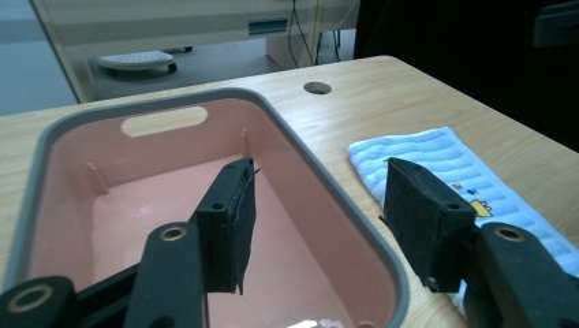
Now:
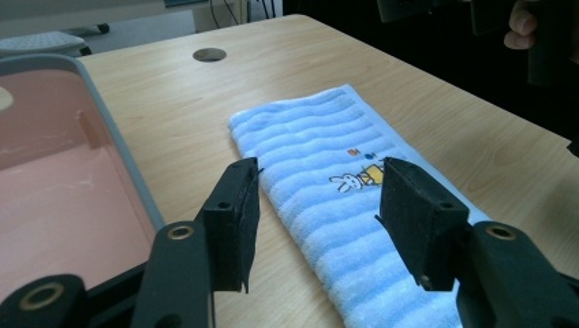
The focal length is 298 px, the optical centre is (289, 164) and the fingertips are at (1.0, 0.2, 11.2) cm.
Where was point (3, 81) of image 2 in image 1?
[205, 105]
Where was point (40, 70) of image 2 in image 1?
[230, 98]
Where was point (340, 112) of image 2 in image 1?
[441, 151]
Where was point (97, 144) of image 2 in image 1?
[249, 155]
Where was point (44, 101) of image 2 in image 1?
[224, 120]
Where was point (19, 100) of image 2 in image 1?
[210, 117]
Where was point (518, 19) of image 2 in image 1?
out of view
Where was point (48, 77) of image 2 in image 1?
[234, 103]
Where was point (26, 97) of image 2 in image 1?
[215, 116]
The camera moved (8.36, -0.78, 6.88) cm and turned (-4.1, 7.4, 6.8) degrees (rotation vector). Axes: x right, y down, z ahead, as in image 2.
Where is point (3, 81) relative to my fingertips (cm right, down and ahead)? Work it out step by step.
In image 1: (205, 105)
Lens distortion: small
Without the rotation = (205, 105) rotated by (4.1, -7.4, -6.8) degrees = (152, 93)
Parallax in x = 152 - 3 = 149 px
Pixels from centre = 152 - 289 = -137 px
Depth = (focal length · move right - pixels from centre · move ahead) / parallax = (298 · 8.36 - (-137) · 6.88) / 149 = (2491.28 - (-942.56)) / 149 = 3433.84 / 149 = 23.0 cm
Right of the camera ≈ -22.3 cm
Down from the camera ≈ -6.5 cm
Offset = (right, down, depth) - fingertips = (-22.3, -6.5, 23.0) - (1.0, 0.2, 11.2) = (-23.3, -6.7, 11.8) cm
Between the fingers? no
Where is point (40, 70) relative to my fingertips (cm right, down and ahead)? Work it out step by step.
In image 1: (230, 98)
Lens distortion: small
Without the rotation = (230, 98) rotated by (4.1, -7.4, -6.8) degrees = (178, 83)
Parallax in x = 178 - 40 = 138 px
Pixels from centre = 178 - 289 = -111 px
Depth = (focal length · move right - pixels from centre · move ahead) / parallax = (298 · 8.36 - (-111) · 6.88) / 138 = (2491.28 - (-763.68)) / 138 = 3254.96 / 138 = 23.6 cm
Right of the camera ≈ -20.0 cm
Down from the camera ≈ -7.5 cm
Offset = (right, down, depth) - fingertips = (-20.0, -7.5, 23.6) - (1.0, 0.2, 11.2) = (-21.0, -7.7, 12.4) cm
Between the fingers? no
